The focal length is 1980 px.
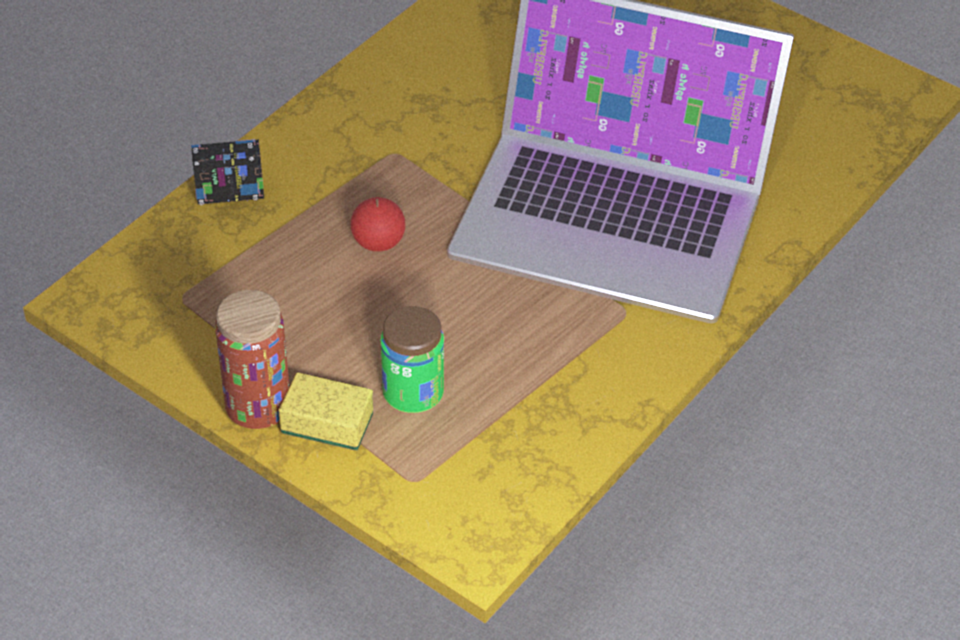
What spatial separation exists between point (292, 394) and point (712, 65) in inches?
25.16

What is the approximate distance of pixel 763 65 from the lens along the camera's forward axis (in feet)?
7.553

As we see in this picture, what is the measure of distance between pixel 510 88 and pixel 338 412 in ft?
1.721

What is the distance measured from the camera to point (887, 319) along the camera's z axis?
332.3 cm

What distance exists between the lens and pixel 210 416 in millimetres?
2142

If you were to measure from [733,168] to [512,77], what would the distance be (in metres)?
0.288

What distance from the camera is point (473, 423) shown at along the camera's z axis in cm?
213.7

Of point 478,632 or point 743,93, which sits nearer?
point 743,93

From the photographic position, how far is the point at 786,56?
2.291 m

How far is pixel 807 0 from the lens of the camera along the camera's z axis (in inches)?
153.40

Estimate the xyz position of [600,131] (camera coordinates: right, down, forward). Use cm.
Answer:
(14.5, -22.7, 239.3)

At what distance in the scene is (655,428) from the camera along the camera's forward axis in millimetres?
2142

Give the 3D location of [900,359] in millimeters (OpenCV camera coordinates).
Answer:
(691, 65, 3263)

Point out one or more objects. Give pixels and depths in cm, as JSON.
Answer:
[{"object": "jar", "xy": [412, 359], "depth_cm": 207.8}]

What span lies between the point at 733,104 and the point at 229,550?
111.5cm

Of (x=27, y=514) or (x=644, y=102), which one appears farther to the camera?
(x=27, y=514)

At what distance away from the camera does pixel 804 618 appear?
291.6 centimetres

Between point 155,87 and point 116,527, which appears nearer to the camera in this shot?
point 116,527
